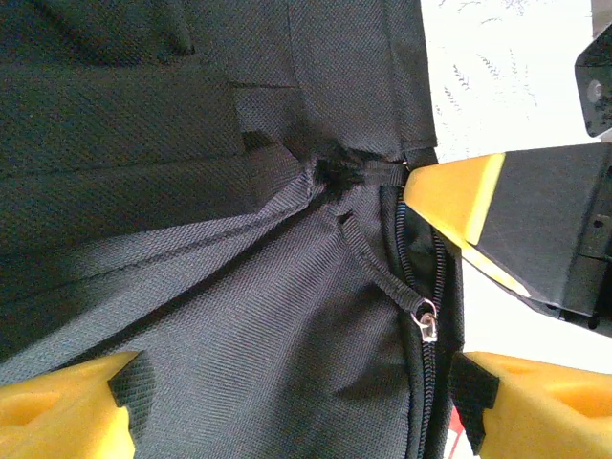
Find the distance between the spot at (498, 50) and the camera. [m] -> 0.31
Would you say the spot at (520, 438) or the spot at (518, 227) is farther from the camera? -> spot at (518, 227)
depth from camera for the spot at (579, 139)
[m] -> 0.39
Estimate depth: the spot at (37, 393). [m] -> 0.07
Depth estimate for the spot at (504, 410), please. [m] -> 0.08
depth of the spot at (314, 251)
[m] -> 0.16
